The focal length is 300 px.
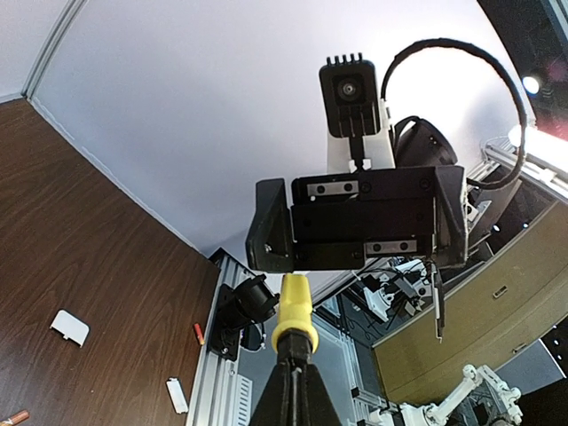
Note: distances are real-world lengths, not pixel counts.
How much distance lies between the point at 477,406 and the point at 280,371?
4925 millimetres

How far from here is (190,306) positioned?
0.58 m

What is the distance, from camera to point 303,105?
0.61 meters

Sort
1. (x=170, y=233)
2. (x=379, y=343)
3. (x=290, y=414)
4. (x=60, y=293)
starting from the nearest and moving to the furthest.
(x=290, y=414), (x=60, y=293), (x=170, y=233), (x=379, y=343)

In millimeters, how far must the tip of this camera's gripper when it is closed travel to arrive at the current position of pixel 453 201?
108

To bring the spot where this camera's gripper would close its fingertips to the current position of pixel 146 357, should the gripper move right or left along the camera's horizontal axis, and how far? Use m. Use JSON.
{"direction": "left", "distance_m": 0.240}

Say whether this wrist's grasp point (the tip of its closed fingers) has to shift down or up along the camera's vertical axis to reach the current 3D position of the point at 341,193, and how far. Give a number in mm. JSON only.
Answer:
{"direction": "up", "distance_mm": 73}

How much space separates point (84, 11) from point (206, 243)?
2.265ft

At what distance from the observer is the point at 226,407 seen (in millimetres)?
458

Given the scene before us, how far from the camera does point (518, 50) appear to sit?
178.4 centimetres

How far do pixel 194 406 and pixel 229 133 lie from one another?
552mm

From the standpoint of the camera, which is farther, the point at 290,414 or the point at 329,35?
the point at 329,35

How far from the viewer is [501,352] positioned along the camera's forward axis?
2.09 m

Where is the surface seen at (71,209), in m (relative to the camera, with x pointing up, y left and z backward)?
(0.023, 0.430, -0.473)

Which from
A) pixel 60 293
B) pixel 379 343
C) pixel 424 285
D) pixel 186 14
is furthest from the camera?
pixel 379 343

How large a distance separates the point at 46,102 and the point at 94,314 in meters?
0.59

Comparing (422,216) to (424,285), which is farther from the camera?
(424,285)

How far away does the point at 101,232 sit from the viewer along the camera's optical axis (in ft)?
1.66

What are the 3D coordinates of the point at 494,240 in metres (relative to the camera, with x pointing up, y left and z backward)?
(-0.269, -2.955, -3.677)

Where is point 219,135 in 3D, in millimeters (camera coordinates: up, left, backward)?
(194, 163, -640)

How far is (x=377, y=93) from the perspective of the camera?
0.17 meters

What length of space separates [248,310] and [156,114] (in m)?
0.47

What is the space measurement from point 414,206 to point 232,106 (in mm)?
529

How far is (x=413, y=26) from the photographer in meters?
0.53

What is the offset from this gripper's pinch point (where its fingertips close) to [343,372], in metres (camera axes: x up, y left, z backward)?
(-0.408, -0.154, -0.734)

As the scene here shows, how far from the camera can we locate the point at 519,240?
228.4cm
